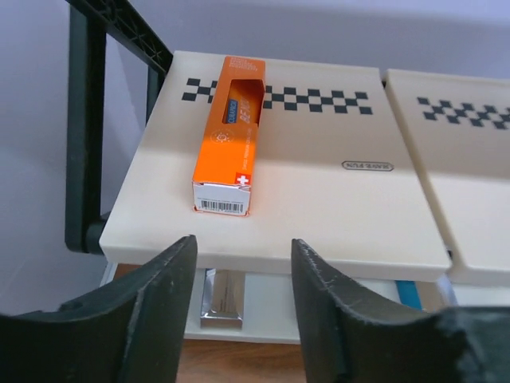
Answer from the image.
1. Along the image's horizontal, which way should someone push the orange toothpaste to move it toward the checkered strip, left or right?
right
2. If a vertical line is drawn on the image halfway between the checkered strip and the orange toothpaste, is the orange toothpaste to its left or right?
left
